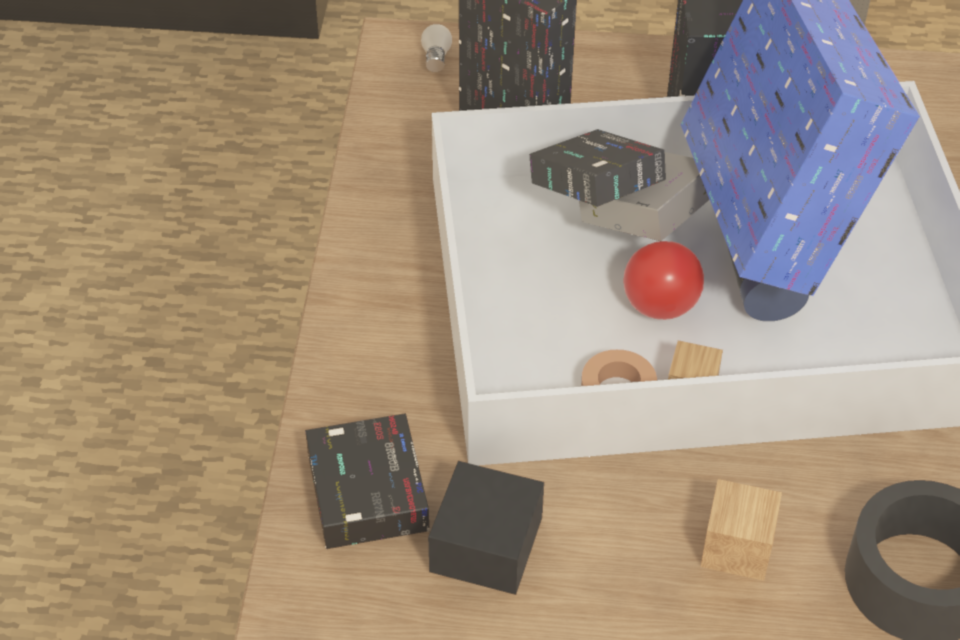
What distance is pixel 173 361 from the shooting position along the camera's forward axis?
2549 mm

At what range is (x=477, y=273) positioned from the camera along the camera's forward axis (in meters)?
1.38

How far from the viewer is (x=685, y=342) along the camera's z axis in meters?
1.28

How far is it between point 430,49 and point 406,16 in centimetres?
158.5

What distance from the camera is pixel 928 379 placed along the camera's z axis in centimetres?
123.2

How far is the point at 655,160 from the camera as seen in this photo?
1.33 meters

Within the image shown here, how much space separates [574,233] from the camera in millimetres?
1405

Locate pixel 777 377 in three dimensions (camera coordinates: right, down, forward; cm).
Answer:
(21.0, 4.1, 121.2)

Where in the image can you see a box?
[367, 481]

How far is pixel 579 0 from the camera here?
3115mm

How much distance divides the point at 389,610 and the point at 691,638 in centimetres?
20.5

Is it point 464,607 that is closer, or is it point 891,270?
point 464,607

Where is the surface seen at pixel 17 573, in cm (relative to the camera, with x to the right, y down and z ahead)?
(-61.9, 34.0, 230.4)

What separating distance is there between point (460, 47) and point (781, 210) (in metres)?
0.36

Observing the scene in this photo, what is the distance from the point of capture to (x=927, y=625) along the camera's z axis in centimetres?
114.0

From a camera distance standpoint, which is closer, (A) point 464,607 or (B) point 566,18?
(A) point 464,607

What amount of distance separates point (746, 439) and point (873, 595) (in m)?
0.16

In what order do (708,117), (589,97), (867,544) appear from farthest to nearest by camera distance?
(589,97), (708,117), (867,544)
